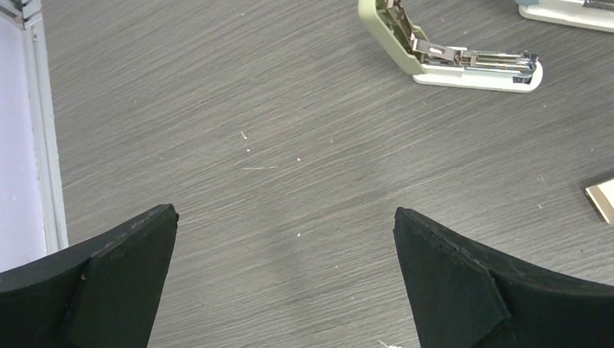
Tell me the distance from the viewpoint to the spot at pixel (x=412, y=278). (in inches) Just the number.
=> 5.0
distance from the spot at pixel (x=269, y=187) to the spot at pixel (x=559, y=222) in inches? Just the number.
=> 9.8
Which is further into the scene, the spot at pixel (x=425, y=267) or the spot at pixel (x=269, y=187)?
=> spot at pixel (x=269, y=187)
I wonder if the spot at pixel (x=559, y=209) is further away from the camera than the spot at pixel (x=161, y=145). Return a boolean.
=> False
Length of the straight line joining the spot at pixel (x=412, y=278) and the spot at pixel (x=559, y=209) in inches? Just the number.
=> 9.6
